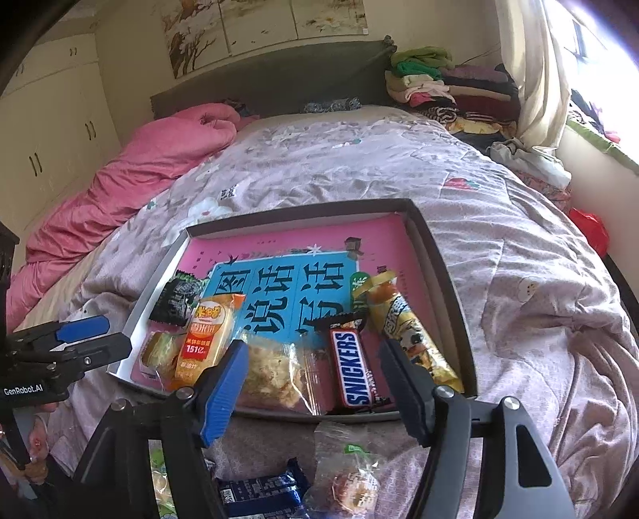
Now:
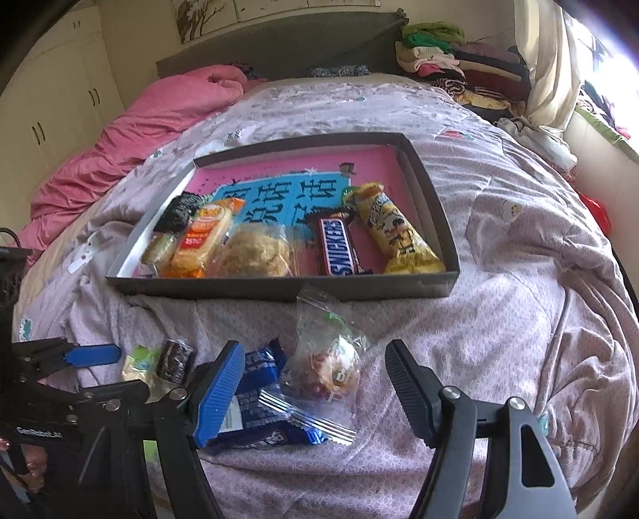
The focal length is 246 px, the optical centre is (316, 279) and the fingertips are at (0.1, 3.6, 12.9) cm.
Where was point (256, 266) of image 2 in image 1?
[267, 393]
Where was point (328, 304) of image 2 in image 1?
[345, 432]
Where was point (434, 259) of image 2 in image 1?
[453, 379]
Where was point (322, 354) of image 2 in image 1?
[343, 481]
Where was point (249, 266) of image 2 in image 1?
[260, 393]
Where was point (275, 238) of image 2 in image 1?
[284, 361]
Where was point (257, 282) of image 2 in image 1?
[272, 416]
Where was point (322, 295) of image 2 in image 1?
[340, 427]
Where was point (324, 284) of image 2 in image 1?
[342, 420]
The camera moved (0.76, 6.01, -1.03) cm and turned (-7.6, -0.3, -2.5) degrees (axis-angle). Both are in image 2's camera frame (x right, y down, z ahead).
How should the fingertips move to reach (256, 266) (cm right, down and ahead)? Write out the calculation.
Match in image 1: (267, 393)
Lens distortion: too large to triangulate
Depth by eye: about 15.9 cm
Right of the camera = (x - centre x) * depth / focal length = (256 - 316) * 15.9 / 246 = -3.9 cm
Down from the camera = (y - centre y) * depth / focal length = (266 - 279) * 15.9 / 246 = -0.8 cm
From the fingertips = (right, down, depth) - fingertips = (-3.9, -0.8, 15.9) - (0.1, 3.6, 12.9) = (-4.0, -4.4, 3.0) cm
If I closed now, would that point be between the fingertips? no
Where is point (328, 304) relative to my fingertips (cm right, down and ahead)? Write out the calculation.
Match in image 1: (345, 432)
Lens distortion: too large to triangulate
Depth by eye: about 15.0 cm
Right of the camera = (x - centre x) * depth / focal length = (328 - 316) * 15.0 / 246 = 0.7 cm
Down from the camera = (y - centre y) * depth / focal length = (304 - 279) * 15.0 / 246 = 1.5 cm
From the fingertips = (right, down, depth) - fingertips = (0.7, 1.5, 15.0) - (0.1, 3.6, 12.9) = (0.6, -2.1, 2.1) cm
If I closed now, would that point be between the fingertips? no
